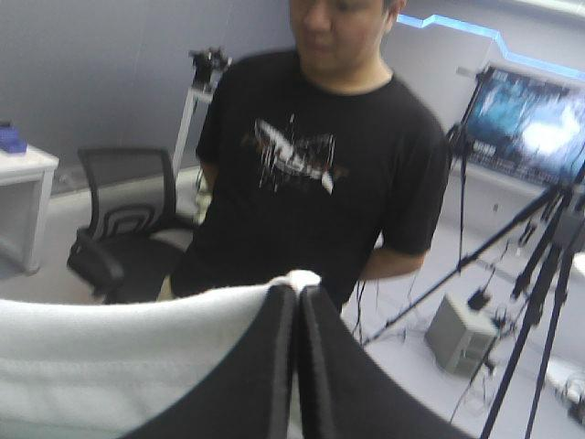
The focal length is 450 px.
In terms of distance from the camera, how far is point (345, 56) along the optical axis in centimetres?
67.1

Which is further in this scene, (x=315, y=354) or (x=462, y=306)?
(x=462, y=306)

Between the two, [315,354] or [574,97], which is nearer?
[315,354]

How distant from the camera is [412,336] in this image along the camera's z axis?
102.82 inches

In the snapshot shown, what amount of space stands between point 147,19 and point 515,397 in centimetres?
321.8

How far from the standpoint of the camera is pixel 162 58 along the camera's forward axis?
3.439 metres

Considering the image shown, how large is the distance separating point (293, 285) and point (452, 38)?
5272 mm

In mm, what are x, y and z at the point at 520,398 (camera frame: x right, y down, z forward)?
(1156, 1009, 2301)

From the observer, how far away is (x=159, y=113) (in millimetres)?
3633

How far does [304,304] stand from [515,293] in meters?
1.651

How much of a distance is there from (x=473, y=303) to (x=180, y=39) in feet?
9.512

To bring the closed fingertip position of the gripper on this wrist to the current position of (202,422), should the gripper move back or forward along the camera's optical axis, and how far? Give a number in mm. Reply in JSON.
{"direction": "back", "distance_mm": 60}

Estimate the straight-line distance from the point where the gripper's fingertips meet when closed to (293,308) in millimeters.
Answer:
20

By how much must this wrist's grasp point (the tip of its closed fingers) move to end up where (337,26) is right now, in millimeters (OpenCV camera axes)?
(63, -272, 511)

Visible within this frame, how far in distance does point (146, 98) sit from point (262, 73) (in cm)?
291.8

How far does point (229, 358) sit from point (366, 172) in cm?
65.2

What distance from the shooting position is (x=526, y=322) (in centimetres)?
136.6

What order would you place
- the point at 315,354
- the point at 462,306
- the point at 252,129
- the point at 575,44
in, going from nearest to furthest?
the point at 315,354
the point at 252,129
the point at 462,306
the point at 575,44

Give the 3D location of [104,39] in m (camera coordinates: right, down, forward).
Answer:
(-1.200, -1.019, 2.927)

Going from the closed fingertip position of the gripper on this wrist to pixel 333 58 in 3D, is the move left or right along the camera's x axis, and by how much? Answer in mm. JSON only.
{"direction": "right", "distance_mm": 61}

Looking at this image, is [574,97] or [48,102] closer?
[48,102]

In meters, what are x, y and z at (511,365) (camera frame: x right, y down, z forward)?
(0.658, 0.499, 1.363)

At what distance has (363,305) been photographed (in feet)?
8.942

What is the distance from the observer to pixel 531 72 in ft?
15.054

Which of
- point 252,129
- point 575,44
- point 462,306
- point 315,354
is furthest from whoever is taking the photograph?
point 575,44

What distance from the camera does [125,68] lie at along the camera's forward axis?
10.381 ft

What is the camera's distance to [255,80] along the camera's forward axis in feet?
2.563
